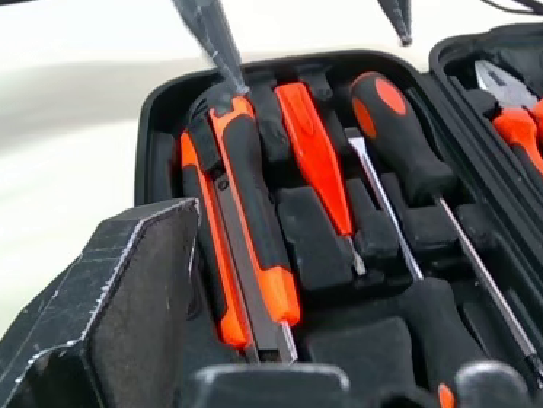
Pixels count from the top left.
I'd like the distance from the camera to the black-orange utility knife at <245, 204>.
~23.2cm

Check whether the distance from the camera to the surface at <344, 86> is below 60cm. (Y/N)
Y

Can you tell how far the surface at <26, 223> is from the camera?
~27.4cm

Distance from camera to the surface at <484, 110>: does it exceed 50cm? (Y/N)
N

Find the real distance, not the image one, between the black-orange utility knife at <245, 204> and the surface at <40, 115>.
~16.0cm

What depth does the camera see the surface at <491, 172> at?
~24.0cm

